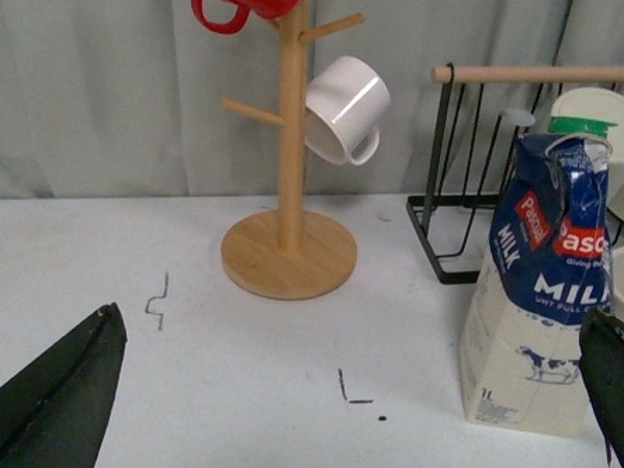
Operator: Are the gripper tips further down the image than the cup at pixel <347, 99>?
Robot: yes
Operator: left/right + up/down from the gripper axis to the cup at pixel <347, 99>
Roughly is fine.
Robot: 4 centimeters to the right and 9 centimeters down
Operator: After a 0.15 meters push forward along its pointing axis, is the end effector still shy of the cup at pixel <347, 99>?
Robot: yes
